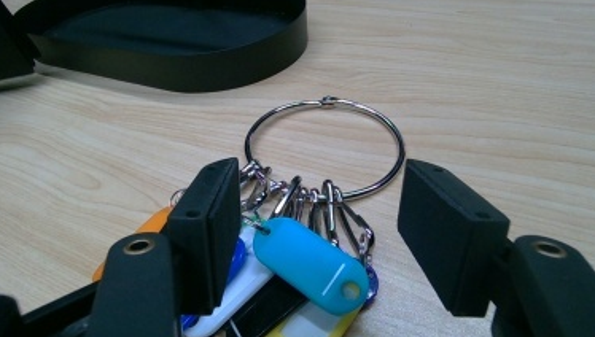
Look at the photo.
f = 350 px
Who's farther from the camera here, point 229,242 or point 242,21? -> Point 242,21
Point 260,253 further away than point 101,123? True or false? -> False
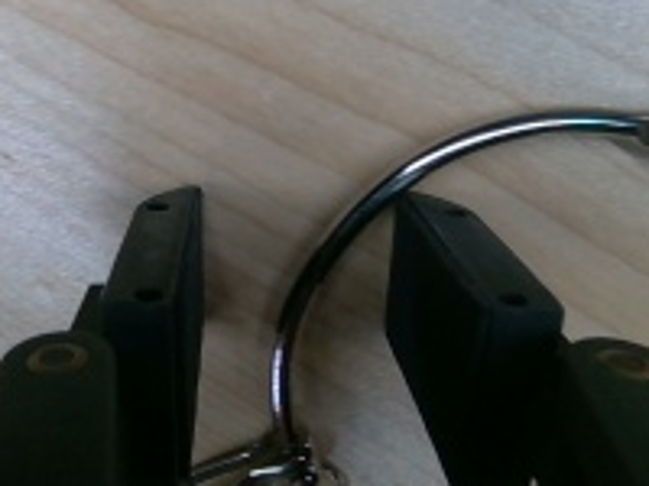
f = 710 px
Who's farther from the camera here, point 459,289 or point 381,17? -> Point 381,17
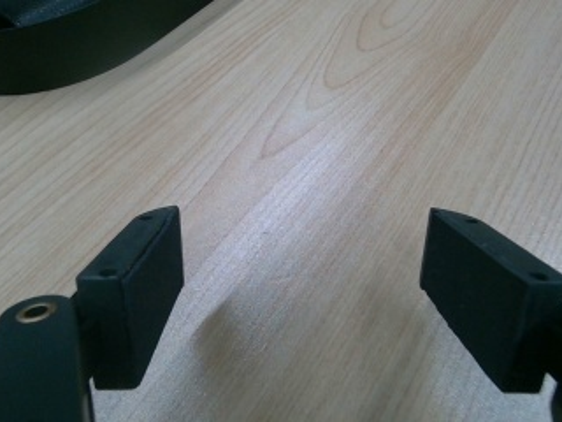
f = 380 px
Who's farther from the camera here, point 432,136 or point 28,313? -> Point 432,136
